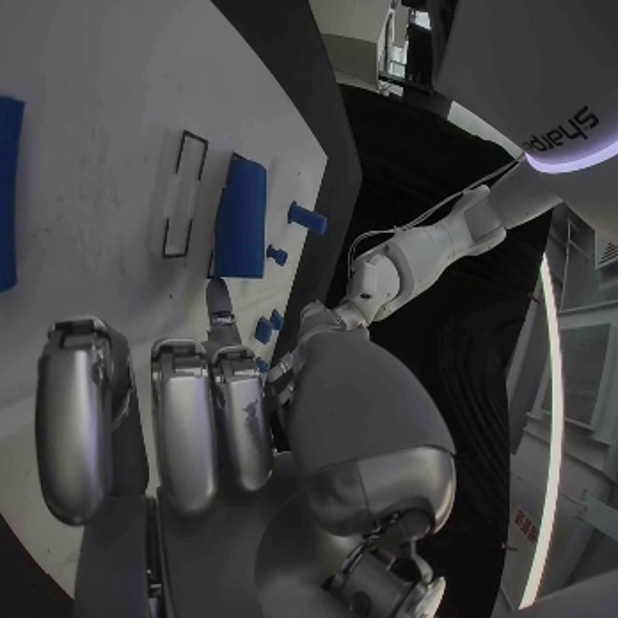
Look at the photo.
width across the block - 1.2in
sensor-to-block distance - 5.4in
